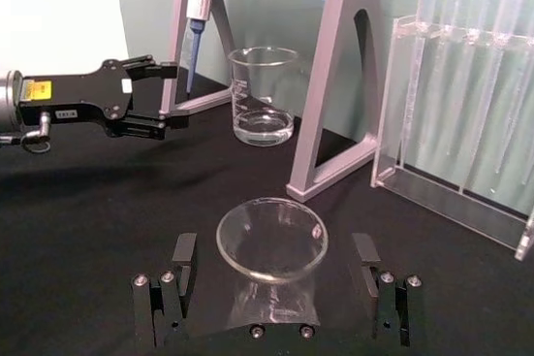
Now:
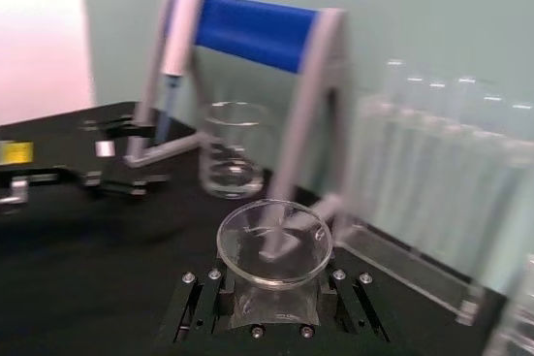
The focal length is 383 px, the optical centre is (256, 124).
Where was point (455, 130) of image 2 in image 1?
[502, 43]
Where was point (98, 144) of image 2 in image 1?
[120, 81]
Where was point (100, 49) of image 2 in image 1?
[131, 17]
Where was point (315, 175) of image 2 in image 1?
[351, 118]
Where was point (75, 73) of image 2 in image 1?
[109, 43]
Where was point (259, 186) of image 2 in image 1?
[289, 134]
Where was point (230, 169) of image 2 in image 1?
[260, 117]
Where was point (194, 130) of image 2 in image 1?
[225, 86]
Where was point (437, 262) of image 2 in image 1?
[487, 199]
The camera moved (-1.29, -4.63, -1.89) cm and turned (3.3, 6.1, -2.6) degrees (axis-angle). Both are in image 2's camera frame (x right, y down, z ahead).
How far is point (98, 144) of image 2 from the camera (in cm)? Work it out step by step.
In image 1: (120, 81)
Lens distortion: small
With the camera's turn undone = (120, 81) rotated by (-3.3, -6.1, 2.6) degrees = (75, 95)
Shift in y = 95 - 144 = -49 px
Pixels from centre = 95 - 124 = -29 px
Depth = (focal length * move down - pixels from centre * move ahead) / shift = (383 * (-4.63) - (-29) * (-1.89)) / (-49) = (-1773.29 - 54.81) / (-49) = -1828.1 / (-49) = 37.3 cm
